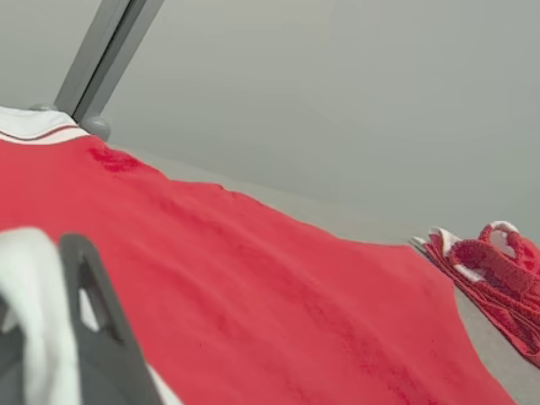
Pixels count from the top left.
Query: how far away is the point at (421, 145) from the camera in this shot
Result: 99.0 cm
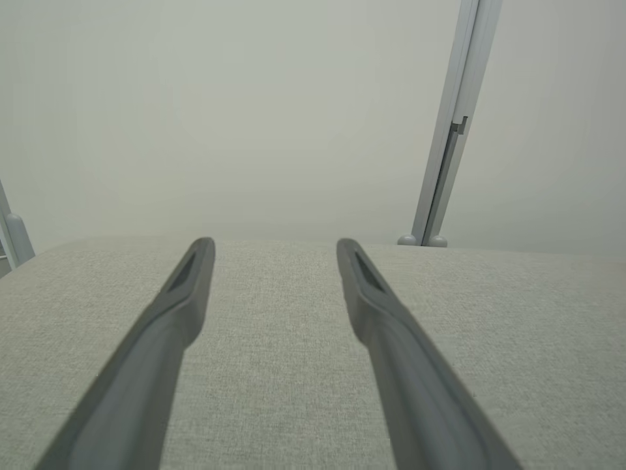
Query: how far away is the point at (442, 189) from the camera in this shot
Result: 72.8 cm
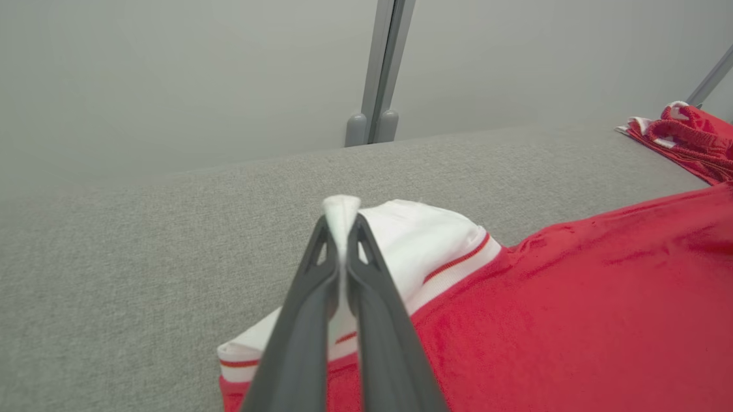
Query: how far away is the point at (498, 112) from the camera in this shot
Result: 77.5 cm
